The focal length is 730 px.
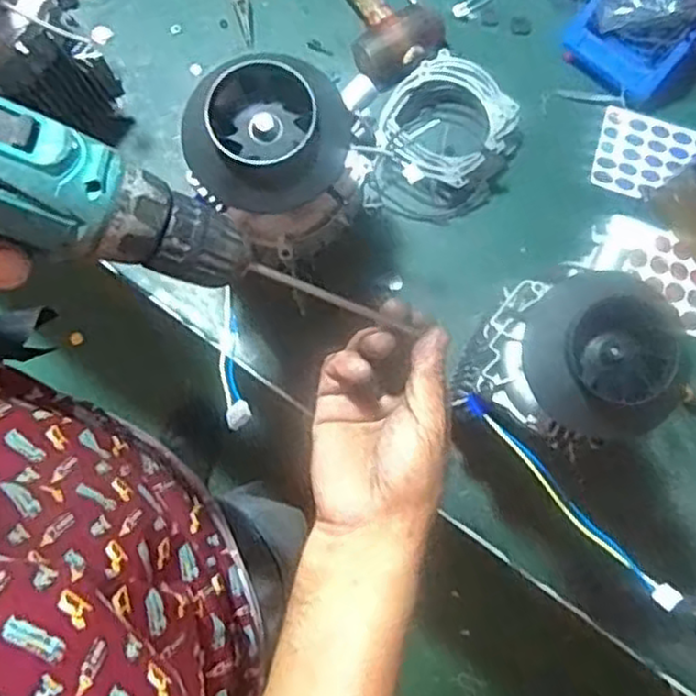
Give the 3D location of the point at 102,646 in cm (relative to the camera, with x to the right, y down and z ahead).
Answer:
(-8.6, 10.4, 27.0)

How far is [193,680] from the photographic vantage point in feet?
1.17

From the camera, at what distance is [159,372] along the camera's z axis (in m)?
1.49

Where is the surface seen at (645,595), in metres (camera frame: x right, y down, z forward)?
(0.303, 0.251, 0.739)

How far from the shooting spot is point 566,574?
74.9cm

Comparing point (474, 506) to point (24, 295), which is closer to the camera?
point (474, 506)

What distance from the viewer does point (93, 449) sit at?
0.41 meters

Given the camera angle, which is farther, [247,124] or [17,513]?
[247,124]

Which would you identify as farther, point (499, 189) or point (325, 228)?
point (499, 189)

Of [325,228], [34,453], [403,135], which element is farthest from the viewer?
[403,135]

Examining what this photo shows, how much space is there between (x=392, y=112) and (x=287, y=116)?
30.7 centimetres

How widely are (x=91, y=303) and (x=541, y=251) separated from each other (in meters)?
0.97

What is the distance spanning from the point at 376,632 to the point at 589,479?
0.44m

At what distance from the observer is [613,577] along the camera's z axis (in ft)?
2.43

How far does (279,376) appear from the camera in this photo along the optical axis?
0.79 meters

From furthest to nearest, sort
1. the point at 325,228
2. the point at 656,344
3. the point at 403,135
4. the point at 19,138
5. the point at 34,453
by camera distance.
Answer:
the point at 403,135, the point at 325,228, the point at 656,344, the point at 34,453, the point at 19,138

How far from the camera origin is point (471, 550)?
1.48 meters

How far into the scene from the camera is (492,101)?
0.76 m

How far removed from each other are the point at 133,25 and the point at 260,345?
38.5 centimetres

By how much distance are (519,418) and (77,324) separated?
3.688 ft

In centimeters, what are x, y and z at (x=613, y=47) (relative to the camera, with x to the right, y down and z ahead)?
(29.6, -33.5, 77.3)

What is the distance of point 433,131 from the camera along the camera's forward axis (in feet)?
2.46

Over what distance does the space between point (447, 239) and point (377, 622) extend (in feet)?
1.58
